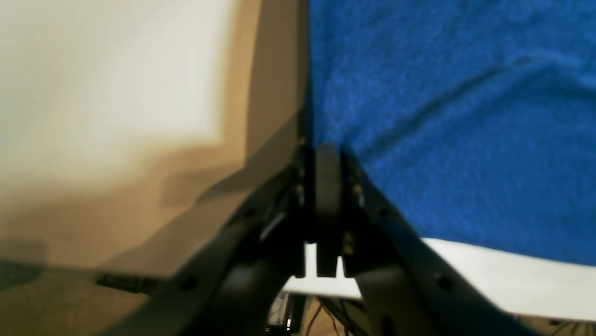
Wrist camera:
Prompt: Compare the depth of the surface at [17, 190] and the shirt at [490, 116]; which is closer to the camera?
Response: The surface at [17, 190]

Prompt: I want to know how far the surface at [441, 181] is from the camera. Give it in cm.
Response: 15.3 cm

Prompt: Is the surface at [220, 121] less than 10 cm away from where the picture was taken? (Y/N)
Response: N

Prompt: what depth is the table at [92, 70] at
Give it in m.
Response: 0.115 m

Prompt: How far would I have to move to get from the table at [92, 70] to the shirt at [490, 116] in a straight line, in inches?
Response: 7.1 in

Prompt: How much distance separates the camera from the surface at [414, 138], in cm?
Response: 14.7 cm

